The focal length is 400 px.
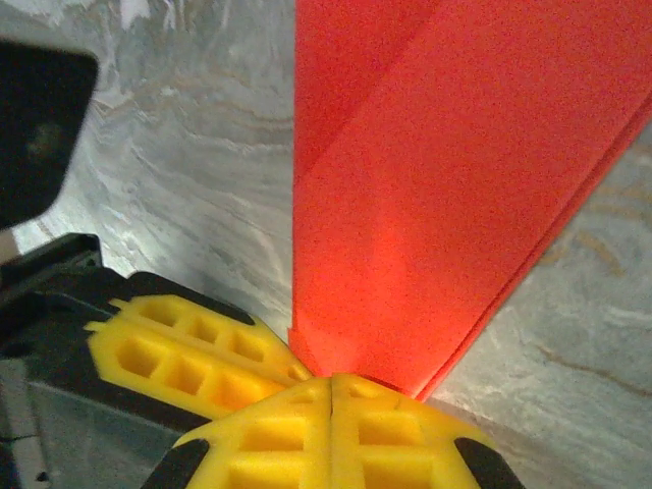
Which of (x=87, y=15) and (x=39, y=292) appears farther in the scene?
(x=87, y=15)

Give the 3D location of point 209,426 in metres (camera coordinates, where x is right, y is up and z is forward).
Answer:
(-0.021, -0.032, 0.069)

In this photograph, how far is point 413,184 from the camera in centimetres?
7.9

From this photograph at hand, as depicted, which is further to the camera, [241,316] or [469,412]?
[241,316]

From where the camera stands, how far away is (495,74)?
65mm

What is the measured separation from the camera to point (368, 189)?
87mm

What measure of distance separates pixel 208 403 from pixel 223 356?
16 mm

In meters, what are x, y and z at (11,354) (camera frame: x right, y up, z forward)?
(-0.066, -0.023, 0.083)

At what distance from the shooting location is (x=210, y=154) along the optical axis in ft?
0.415

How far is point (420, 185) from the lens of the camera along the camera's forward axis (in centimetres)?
7.8

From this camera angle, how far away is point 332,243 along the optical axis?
97mm

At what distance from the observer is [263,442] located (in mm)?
73

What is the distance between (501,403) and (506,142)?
0.164 ft

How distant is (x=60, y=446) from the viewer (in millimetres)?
79

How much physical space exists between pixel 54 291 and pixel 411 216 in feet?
0.291

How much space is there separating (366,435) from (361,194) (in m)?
0.049

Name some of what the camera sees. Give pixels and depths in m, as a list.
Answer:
- plane (428,203): 0.077 m

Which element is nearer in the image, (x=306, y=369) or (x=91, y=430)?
(x=91, y=430)
